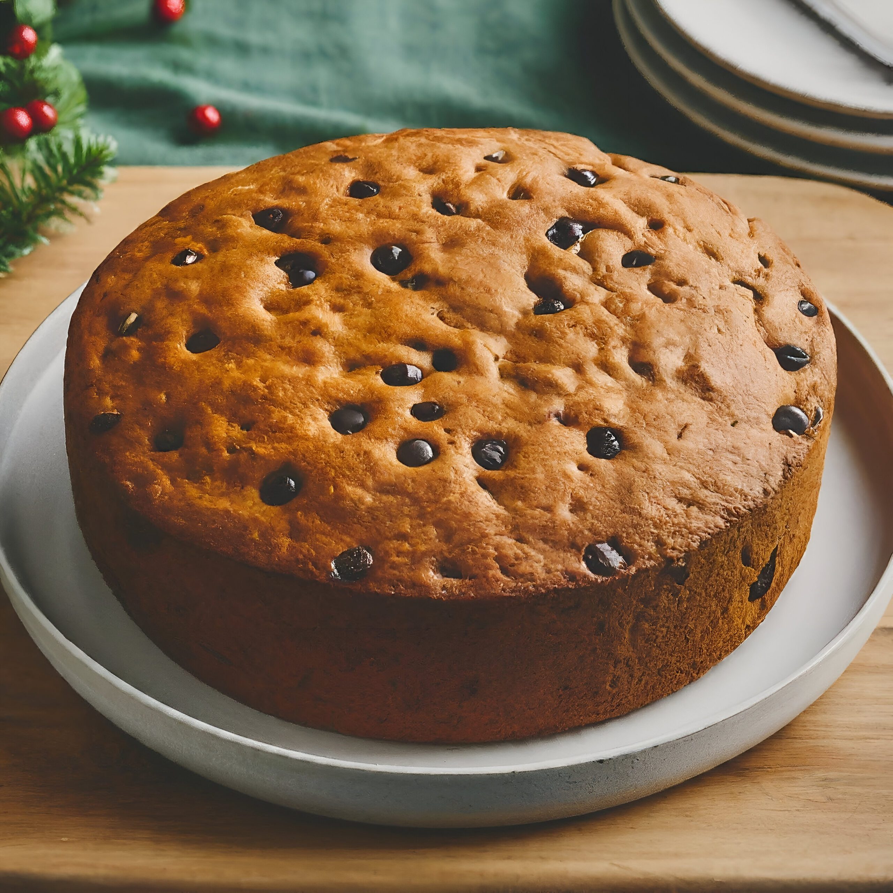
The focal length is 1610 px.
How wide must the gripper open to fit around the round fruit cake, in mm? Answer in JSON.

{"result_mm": 205}

